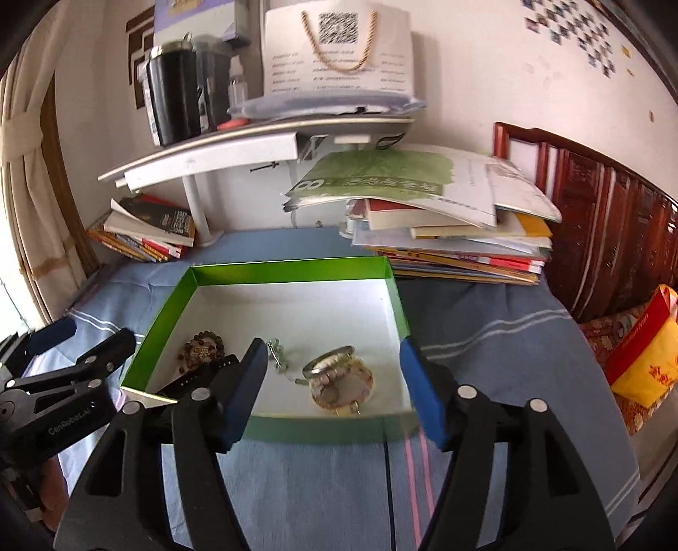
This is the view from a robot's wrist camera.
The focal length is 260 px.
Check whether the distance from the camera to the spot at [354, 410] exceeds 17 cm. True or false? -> True
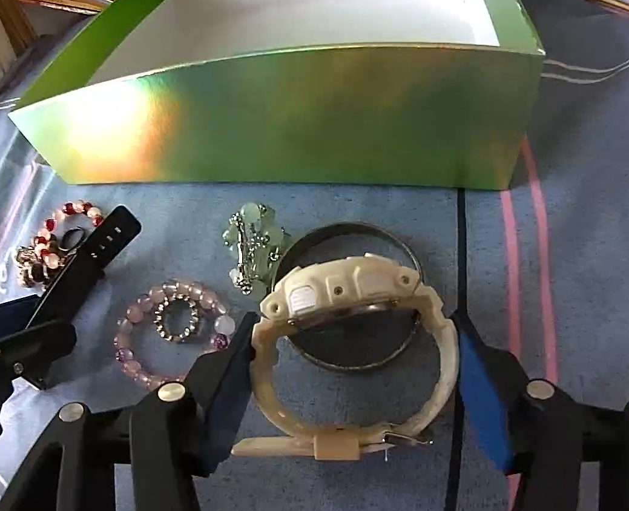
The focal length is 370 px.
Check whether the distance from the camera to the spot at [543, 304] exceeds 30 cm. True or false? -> False
